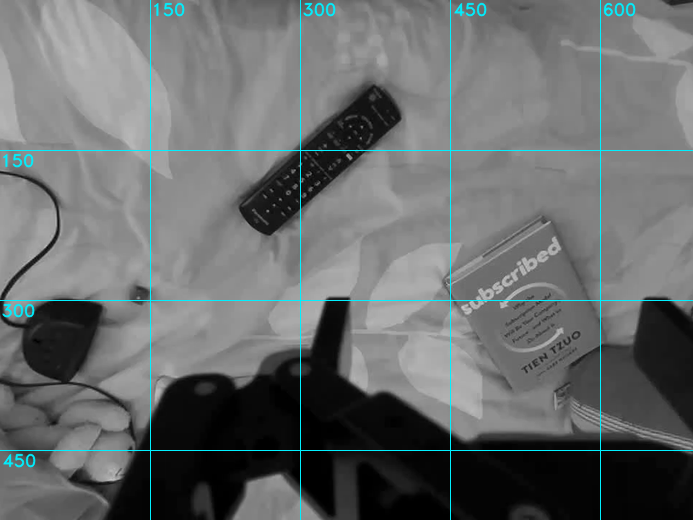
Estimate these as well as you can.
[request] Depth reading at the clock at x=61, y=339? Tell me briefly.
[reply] Roughly 0.63 metres from the viewpoint.
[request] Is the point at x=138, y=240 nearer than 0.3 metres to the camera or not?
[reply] No.
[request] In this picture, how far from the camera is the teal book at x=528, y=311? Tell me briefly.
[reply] Estimated at 0.74 metres.
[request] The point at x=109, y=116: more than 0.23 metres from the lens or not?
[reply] Yes.
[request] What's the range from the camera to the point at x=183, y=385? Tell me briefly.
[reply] I'd estimate 0.11 metres.
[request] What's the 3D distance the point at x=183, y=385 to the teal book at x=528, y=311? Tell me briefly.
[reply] Estimated: 0.70 metres.
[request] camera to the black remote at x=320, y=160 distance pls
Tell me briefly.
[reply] Estimated at 0.60 metres.
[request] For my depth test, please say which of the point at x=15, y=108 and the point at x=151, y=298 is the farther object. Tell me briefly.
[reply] I think the point at x=151, y=298.
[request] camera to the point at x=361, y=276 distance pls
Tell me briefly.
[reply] 0.69 metres from the camera.
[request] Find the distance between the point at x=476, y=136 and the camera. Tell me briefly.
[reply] Somewhere near 0.63 metres.
